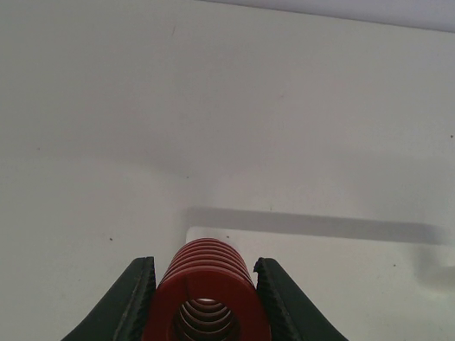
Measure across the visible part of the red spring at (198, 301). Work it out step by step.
Physical span ≈ 2.2 cm
Edges: (152, 301), (259, 301)
Apparent span = 259 − 152 = 107 px
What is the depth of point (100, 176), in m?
0.221
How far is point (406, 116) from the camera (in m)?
0.237
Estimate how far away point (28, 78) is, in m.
0.245
